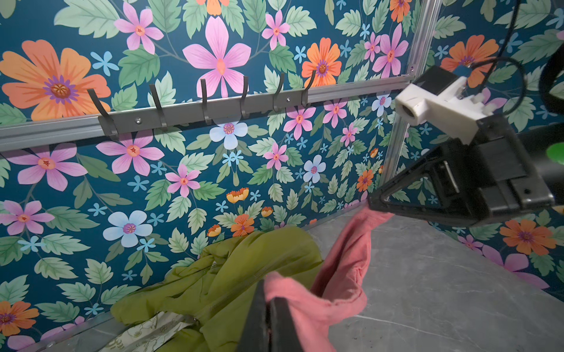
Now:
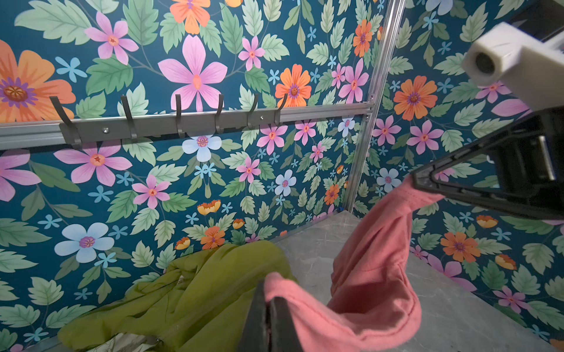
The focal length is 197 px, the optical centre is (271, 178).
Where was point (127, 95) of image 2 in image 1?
[155, 85]
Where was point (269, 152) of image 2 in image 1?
[296, 137]
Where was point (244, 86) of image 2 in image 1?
[269, 67]
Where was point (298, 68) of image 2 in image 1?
[326, 42]
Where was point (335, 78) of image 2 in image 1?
[369, 50]
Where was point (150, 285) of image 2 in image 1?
[186, 269]
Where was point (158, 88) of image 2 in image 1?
[184, 75]
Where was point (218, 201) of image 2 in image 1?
[246, 189]
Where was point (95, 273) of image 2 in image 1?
[137, 257]
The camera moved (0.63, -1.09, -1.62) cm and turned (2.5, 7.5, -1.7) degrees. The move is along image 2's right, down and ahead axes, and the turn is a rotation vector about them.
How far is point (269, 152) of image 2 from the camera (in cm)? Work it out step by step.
In image 1: (296, 137)
Lens distortion: small
With the camera's turn undone = (296, 137) rotated by (-2.5, -7.5, 1.7) degrees = (271, 147)
Disparity in y = 147 - 152 = -5 px, too small to triangulate
Depth by eye ≈ 56.5 cm
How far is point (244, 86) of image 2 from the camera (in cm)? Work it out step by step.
In image 1: (269, 67)
Lens distortion: small, but non-square pixels can throw off triangulation
Depth by eye ≈ 45.1 cm
